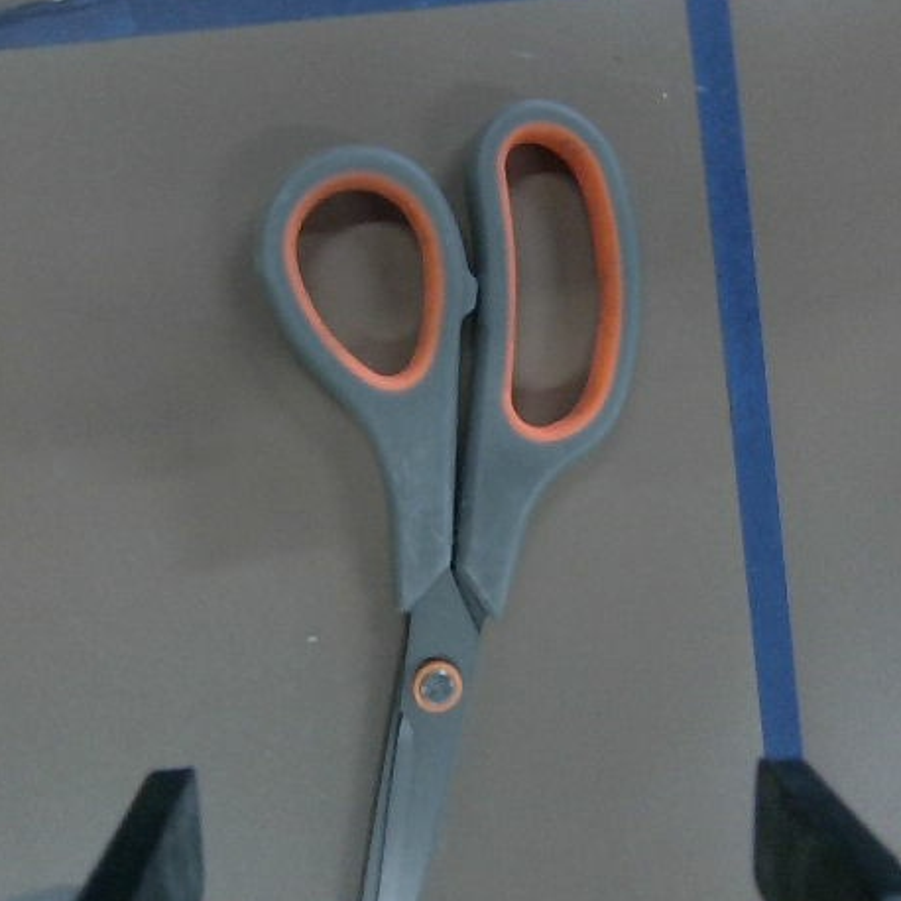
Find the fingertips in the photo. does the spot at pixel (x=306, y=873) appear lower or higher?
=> Lower.
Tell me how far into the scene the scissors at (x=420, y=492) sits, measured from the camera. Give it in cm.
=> Around 18.4 cm.
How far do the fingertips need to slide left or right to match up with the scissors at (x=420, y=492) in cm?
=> 0.9 cm to the left.
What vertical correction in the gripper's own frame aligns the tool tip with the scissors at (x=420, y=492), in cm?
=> 4.7 cm up.
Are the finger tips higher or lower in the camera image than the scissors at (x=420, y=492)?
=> Lower.
